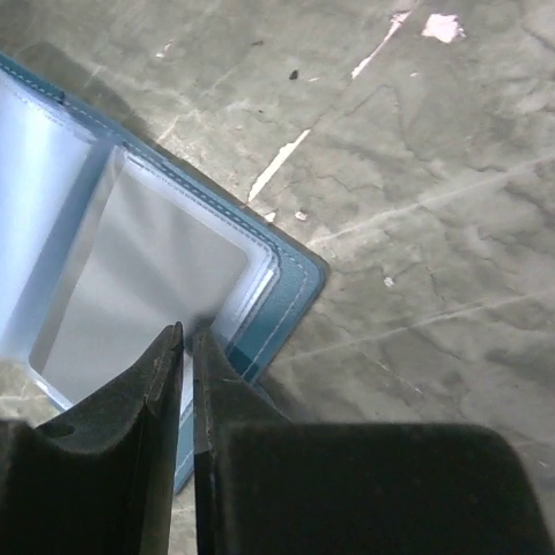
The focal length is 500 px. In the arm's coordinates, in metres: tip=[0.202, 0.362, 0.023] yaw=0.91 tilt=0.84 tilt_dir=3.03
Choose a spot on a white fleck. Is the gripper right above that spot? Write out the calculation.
White fleck: pixel (444, 29)
Where the gripper would land: (206, 329)
Error right in the picture: about 0.062 m
Error up in the picture: about 0.080 m
Picture right, in the arm's axes = (cos(yaw), sin(yaw)) = (cos(0.91), sin(0.91)) = (0.614, 0.790)
Picture up, in the arm's axes = (-sin(yaw), cos(yaw)) = (-0.790, 0.614)
Move = error right * picture right + error up * picture up = 0.062 * (0.614, 0.790) + 0.080 * (-0.790, 0.614) = (-0.025, 0.098) m
New position = tip + move = (0.202, 0.362) + (-0.025, 0.098) = (0.177, 0.460) m
Distance to move = sqrt((-0.025)^2 + 0.098^2) = 0.101 m
Lined up (within 0.02 m)? 0.101 >= 0.02, so no
